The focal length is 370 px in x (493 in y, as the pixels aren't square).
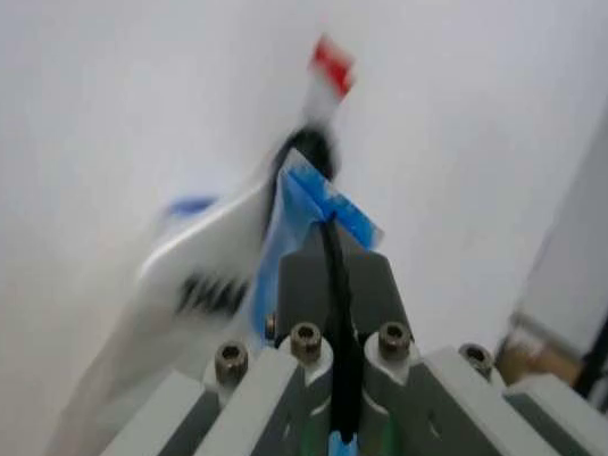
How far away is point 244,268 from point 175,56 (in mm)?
183

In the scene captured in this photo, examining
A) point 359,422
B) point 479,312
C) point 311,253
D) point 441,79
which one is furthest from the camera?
point 479,312

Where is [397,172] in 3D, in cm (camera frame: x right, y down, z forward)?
(12.9, -5.7, 51.8)

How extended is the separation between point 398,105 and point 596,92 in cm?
41.5

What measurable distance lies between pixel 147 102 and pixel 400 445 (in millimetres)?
363

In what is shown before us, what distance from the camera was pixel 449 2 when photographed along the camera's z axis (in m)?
0.493

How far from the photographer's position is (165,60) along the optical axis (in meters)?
0.370

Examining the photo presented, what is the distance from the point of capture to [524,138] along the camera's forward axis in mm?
604

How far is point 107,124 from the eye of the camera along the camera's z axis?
1.183 ft

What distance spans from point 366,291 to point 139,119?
33.7 centimetres

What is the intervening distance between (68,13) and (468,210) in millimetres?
555

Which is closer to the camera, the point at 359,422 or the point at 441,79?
the point at 359,422

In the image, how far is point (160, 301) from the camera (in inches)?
13.71

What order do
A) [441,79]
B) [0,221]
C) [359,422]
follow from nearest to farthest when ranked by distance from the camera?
[359,422]
[0,221]
[441,79]

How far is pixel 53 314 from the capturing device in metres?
0.376

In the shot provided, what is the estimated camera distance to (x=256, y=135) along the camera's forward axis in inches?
16.72

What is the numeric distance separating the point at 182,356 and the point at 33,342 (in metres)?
0.153

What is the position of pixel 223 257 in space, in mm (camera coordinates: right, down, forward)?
(-86, 24, 390)

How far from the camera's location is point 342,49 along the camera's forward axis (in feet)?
1.463

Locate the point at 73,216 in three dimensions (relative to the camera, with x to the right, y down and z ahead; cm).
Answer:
(-23.4, -0.8, 36.5)

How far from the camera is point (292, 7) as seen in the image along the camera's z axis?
16.20 inches

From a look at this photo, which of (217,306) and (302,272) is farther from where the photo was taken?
(217,306)

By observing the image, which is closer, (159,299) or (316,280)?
(316,280)
